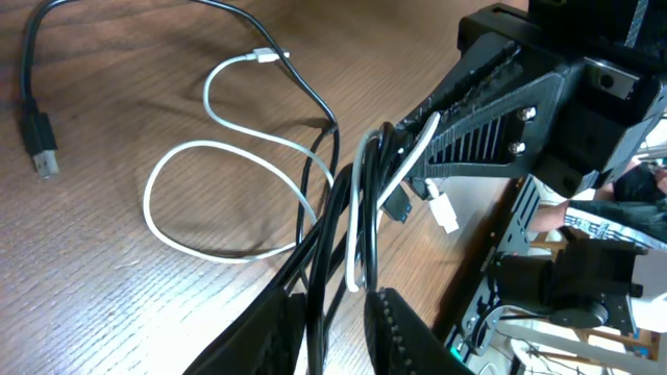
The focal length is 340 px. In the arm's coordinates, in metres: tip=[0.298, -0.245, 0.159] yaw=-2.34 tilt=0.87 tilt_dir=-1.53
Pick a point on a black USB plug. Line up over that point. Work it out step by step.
Black USB plug: at (35, 124)
Going straight down, the gripper lands at: (317, 303)
Gap right in the picture ~ -0.077 m
Gap up in the picture ~ 0.076 m
Picture right, in the arm's axes = (cos(yaw), sin(yaw)) = (cos(-2.34), sin(-2.34)) = (-0.696, -0.718)
Picture up, in the arm's axes = (-sin(yaw), cos(yaw)) = (0.718, -0.696)
Move = gap right * picture right + gap up * picture up = -0.077 * (-0.696, -0.718) + 0.076 * (0.718, -0.696) = (0.108, 0.002) m
Goal = tip + move = (0.298, -0.245) + (0.108, 0.002) = (0.406, -0.243) m
Distance to move = sqrt(0.108**2 + 0.002**2) = 0.108 m
Lined up to begin with (within 0.02 m)? 0.108 >= 0.02, so no
